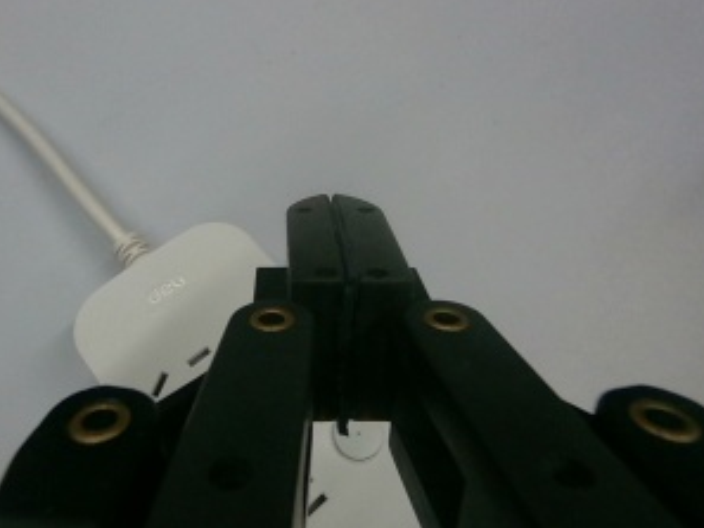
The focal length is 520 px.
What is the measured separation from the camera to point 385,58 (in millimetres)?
266

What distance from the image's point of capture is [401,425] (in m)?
0.080

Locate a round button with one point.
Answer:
(356, 439)

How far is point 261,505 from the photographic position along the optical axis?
4.8 centimetres

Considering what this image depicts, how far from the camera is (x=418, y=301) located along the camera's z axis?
8.4 cm

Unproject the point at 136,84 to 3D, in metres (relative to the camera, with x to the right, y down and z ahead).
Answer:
(-0.103, -0.086, 0.235)

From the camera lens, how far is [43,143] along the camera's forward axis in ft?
0.671

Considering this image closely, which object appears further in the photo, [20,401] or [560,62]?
[560,62]

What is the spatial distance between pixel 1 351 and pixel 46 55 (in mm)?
149

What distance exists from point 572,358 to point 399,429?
0.149 metres

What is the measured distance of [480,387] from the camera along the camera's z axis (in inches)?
2.56

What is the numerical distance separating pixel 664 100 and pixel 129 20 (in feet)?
0.911

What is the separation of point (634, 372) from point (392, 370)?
0.165 m

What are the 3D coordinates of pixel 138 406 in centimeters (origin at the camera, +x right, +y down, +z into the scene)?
(-2.6, 1.8, 6.1)

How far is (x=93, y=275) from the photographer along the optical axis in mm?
191

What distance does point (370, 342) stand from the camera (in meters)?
0.084

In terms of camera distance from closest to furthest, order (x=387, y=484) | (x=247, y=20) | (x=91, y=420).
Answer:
(x=91, y=420) → (x=387, y=484) → (x=247, y=20)

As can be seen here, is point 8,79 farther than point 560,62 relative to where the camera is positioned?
No
